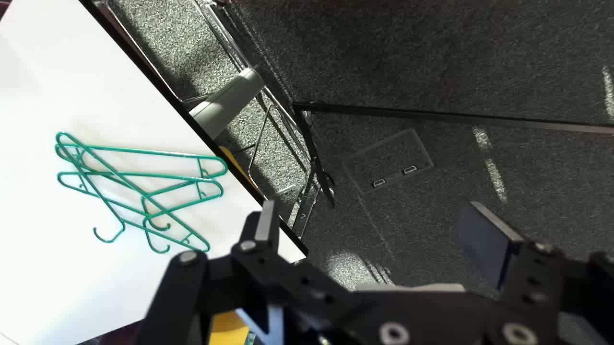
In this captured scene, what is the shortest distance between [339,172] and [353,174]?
0.06 metres

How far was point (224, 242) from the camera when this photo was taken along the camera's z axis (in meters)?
0.80

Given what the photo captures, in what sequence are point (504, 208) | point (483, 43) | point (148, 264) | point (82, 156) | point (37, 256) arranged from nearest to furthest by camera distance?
point (82, 156) → point (148, 264) → point (37, 256) → point (483, 43) → point (504, 208)

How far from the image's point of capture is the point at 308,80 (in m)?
1.32

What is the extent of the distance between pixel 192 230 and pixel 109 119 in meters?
0.30

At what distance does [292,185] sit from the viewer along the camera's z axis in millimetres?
1613

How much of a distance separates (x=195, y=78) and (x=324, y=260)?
3.826ft

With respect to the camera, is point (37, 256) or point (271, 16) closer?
point (37, 256)

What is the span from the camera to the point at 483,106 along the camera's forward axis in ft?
4.08

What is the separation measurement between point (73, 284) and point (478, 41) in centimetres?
156.4

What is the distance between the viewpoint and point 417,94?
4.163 feet

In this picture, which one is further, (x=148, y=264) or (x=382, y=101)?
(x=382, y=101)

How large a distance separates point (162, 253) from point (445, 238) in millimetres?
1303

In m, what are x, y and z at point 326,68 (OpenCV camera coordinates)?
(0.097, -0.406, 1.283)

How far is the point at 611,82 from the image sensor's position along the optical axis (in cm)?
112.1

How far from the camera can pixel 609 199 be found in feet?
4.39

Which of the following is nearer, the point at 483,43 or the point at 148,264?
the point at 148,264

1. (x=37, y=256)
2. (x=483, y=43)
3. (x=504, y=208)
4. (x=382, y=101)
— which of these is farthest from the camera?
(x=504, y=208)

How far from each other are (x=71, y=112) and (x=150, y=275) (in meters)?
0.49

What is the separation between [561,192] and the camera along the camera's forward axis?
136.4cm

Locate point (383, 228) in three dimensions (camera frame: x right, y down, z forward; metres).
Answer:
(0.406, 0.283, 1.647)

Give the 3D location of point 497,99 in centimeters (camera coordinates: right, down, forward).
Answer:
(72.6, -26.9, 122.0)

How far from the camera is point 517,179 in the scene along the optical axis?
1371 mm
